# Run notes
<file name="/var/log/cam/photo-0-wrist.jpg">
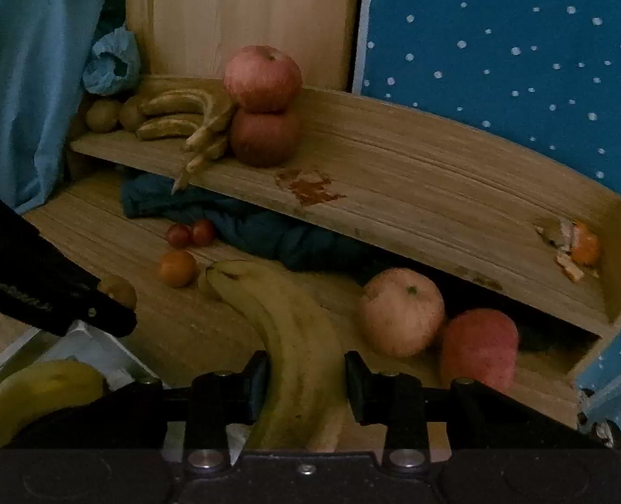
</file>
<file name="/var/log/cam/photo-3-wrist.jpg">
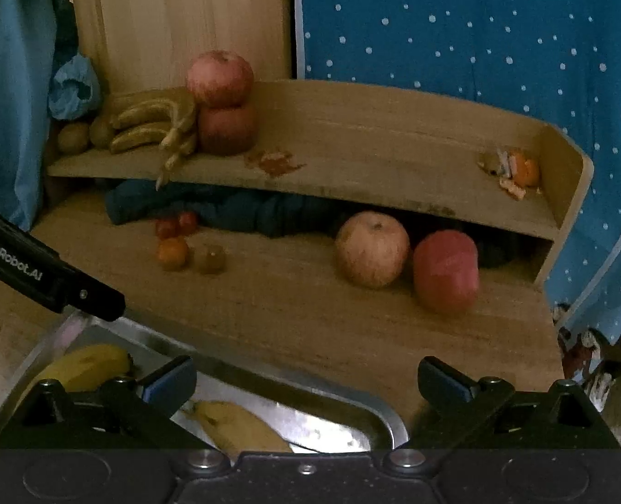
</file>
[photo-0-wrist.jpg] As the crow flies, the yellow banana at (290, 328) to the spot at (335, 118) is 25.0cm.
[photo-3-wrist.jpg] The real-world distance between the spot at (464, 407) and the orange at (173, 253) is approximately 29.1cm.
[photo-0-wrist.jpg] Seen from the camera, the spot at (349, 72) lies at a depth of 31.6cm.
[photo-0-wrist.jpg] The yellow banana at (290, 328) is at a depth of 13.8cm.
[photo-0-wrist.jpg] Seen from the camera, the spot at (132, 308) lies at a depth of 18.7cm.
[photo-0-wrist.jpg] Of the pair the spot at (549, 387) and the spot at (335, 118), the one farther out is the spot at (335, 118).
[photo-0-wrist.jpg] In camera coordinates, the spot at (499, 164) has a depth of 27.2cm.
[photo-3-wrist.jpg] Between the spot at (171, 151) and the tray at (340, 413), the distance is 29.8cm.
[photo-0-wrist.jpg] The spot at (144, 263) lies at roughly 30.5cm from the camera.
